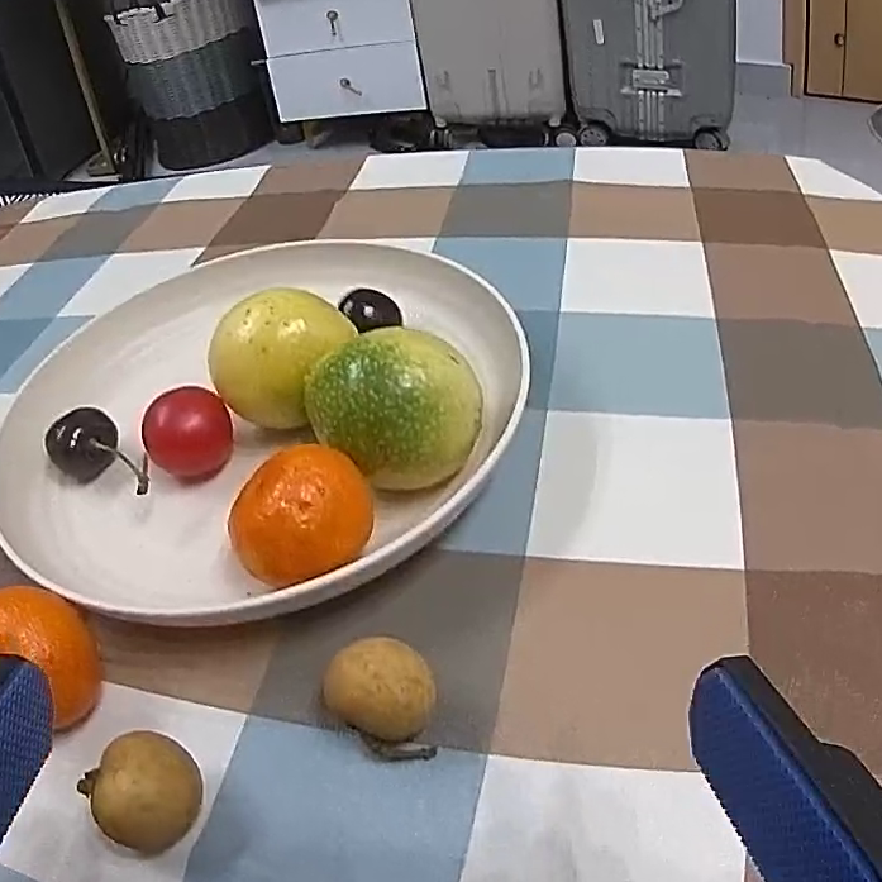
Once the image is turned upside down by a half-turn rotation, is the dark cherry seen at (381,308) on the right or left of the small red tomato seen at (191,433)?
left

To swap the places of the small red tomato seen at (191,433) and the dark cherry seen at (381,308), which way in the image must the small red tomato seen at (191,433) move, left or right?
right

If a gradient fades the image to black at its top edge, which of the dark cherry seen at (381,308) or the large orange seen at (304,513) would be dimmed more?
the dark cherry

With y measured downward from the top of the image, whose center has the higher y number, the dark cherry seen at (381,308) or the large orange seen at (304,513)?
the large orange

